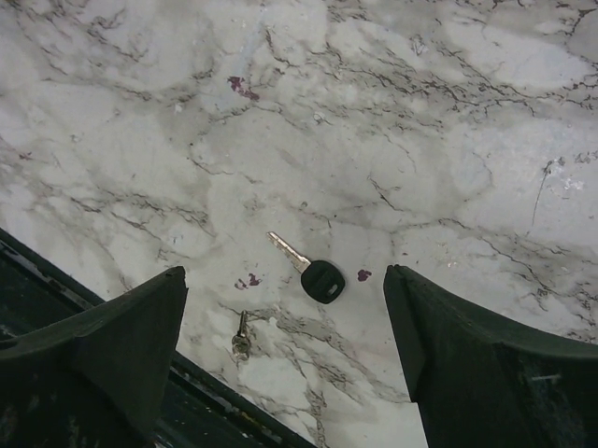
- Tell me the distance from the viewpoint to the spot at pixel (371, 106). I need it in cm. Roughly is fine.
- 22 centimetres
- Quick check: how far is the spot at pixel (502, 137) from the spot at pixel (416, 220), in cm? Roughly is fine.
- 7 centimetres
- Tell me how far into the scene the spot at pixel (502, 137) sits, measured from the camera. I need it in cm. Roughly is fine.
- 20 centimetres
